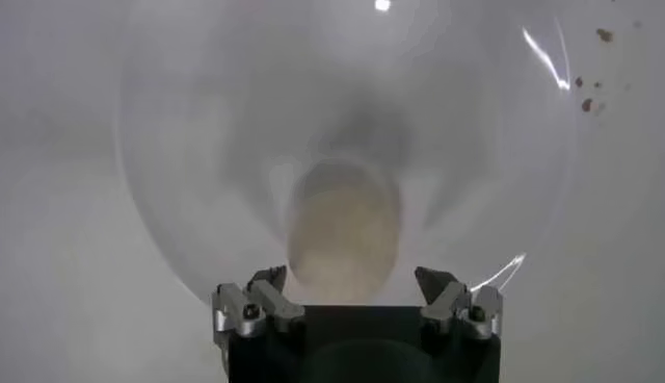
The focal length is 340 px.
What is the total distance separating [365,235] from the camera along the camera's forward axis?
258 millimetres

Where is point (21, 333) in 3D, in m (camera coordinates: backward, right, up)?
(-0.236, -0.220, -0.098)

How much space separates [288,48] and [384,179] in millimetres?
117

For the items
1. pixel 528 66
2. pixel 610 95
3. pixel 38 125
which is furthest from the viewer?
pixel 610 95

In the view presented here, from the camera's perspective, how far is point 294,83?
240mm

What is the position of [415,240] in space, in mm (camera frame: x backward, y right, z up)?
(-271, 63, -38)

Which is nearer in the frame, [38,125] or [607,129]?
[38,125]

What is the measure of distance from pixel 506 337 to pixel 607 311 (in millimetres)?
103

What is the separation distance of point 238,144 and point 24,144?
0.452 ft

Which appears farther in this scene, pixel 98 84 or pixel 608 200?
pixel 608 200

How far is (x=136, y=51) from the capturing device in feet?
0.668

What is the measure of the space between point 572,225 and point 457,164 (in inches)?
4.89

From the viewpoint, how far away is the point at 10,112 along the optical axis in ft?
0.719

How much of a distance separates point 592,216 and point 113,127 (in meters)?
0.388

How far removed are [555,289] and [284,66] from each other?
297 mm

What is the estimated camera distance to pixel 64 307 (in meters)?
0.238

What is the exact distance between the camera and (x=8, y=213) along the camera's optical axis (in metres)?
0.226

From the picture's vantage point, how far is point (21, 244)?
0.752 ft

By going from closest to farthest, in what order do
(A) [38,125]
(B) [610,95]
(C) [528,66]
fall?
1. (A) [38,125]
2. (C) [528,66]
3. (B) [610,95]

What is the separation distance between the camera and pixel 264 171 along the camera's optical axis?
24.5cm

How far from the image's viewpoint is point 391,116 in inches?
10.01

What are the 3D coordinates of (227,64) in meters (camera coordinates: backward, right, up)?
(-0.227, -0.073, 0.086)

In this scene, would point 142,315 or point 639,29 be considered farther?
point 639,29
